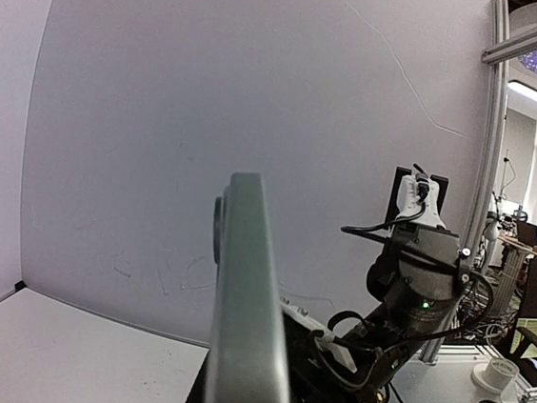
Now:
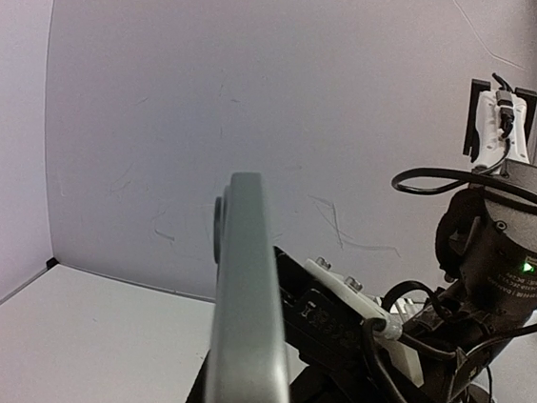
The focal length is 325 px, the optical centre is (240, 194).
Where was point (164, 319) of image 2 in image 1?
[116, 347]
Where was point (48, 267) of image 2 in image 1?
[16, 289]
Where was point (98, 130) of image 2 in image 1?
[71, 171]
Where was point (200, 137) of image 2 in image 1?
[158, 189]
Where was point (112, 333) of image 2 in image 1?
[70, 355]
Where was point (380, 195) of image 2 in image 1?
[317, 252]
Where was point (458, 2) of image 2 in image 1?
[408, 75]
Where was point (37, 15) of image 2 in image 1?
[25, 58]
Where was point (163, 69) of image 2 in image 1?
[131, 124]
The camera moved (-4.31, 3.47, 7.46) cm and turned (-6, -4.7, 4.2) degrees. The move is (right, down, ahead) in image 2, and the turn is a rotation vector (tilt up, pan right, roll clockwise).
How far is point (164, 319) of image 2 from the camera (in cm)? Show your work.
In image 1: (116, 347)
Lens distortion: too large to triangulate
Depth by eye ≈ 54.2 cm
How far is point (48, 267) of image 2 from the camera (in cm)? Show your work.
In image 1: (16, 289)
Lens distortion: too large to triangulate
Depth by eye ≈ 68.3 cm
